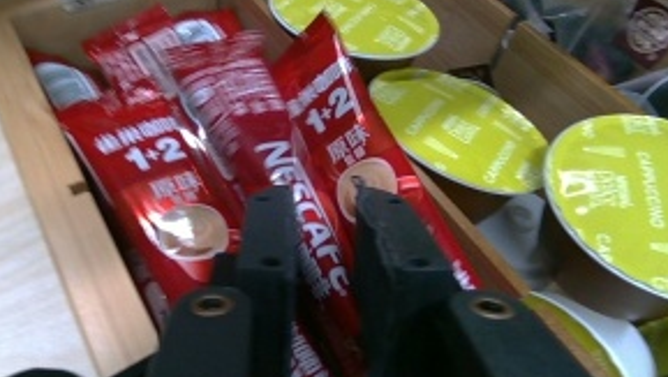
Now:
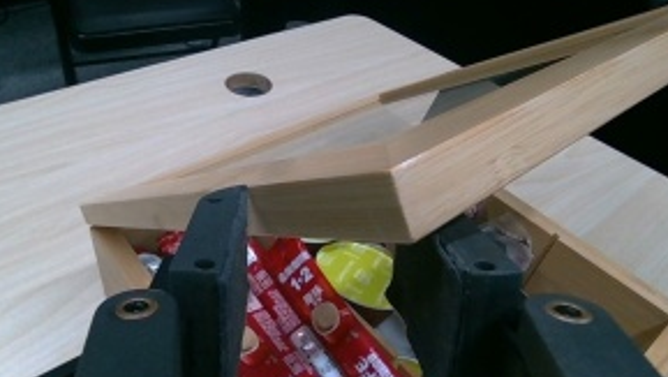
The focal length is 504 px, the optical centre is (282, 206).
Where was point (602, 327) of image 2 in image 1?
on the gripper
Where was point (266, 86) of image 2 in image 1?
out of view
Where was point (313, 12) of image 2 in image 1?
out of view
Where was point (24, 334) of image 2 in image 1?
out of view
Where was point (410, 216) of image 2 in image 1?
moved
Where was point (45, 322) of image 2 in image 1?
out of view
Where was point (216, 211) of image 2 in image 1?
on the gripper
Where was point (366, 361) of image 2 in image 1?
hidden
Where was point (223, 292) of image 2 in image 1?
on the gripper
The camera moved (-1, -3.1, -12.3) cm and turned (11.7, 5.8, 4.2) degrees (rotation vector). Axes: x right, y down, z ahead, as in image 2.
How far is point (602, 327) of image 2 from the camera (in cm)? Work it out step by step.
In image 1: it moves with the camera, so can't triangulate
Estimated depth ≈ 6.2 cm
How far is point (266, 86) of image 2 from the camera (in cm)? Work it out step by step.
In image 1: out of view, so can't triangulate
Estimated depth ≈ 54.0 cm
